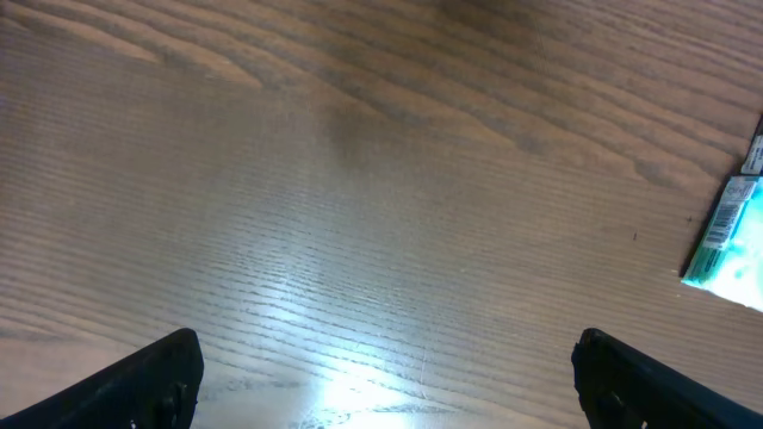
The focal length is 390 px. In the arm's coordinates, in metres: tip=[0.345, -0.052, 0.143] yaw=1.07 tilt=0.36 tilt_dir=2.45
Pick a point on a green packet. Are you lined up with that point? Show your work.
Green packet: at (724, 272)
Where the gripper would land: (366, 242)
Error right in the picture ≈ 0.218 m
Error up in the picture ≈ -0.013 m
Picture right, in the arm's axes = (cos(yaw), sin(yaw)) = (cos(1.07), sin(1.07)) = (0.480, 0.877)
Picture up, in the arm's axes = (-sin(yaw), cos(yaw)) = (-0.877, 0.480)
Move = error right × picture right + error up × picture up = 0.218 × (0.480, 0.877) + (-0.013) × (-0.877, 0.480) = (0.116, 0.185) m
Goal = tip + move = (0.345, -0.052) + (0.116, 0.185) = (0.461, 0.133) m
Length of the move = √(0.116² + 0.185²) = 0.218 m
Lined up (within 0.02 m)? 0.218 ≥ 0.02, so no
